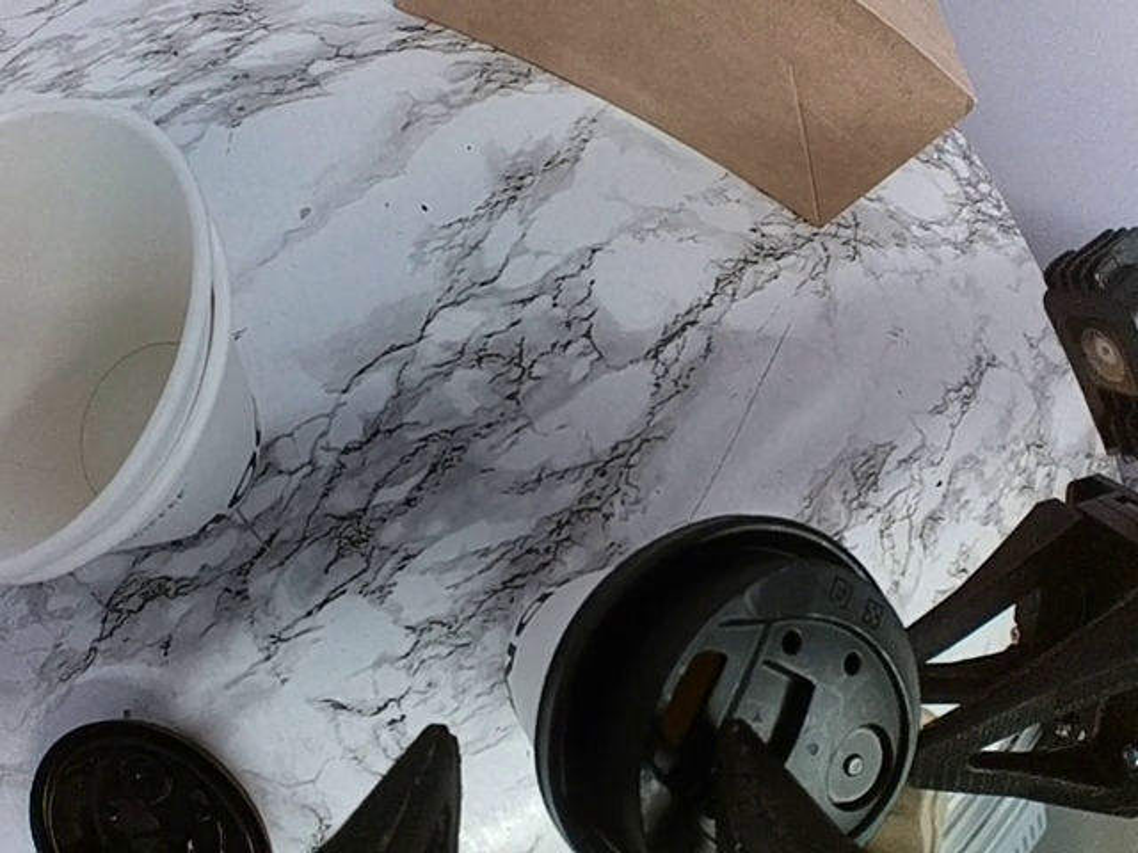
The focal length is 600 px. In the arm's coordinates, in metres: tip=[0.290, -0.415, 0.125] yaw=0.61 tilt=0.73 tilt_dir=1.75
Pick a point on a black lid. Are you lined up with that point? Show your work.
Black lid: at (125, 786)
Going straight down, the gripper lands at: (585, 750)
Gap right in the image ≈ -0.129 m
Gap up in the image ≈ -0.052 m
Image right, in the arm's axes = (cos(yaw), sin(yaw)) = (cos(0.61), sin(0.61)) = (0.820, 0.573)
Image up, in the arm's axes = (-sin(yaw), cos(yaw)) = (-0.573, 0.820)
Move = gap right × image right + gap up × image up = -0.129 × (0.820, 0.573) + (-0.052) × (-0.573, 0.820) = (-0.076, -0.117) m
Target = tip + move = (0.290, -0.415) + (-0.076, -0.117) = (0.214, -0.532) m
Distance to move = √((-0.076)² + (-0.117)²) = 0.140 m
Lined up (within 0.02 m)? 0.140 ≥ 0.02, so no
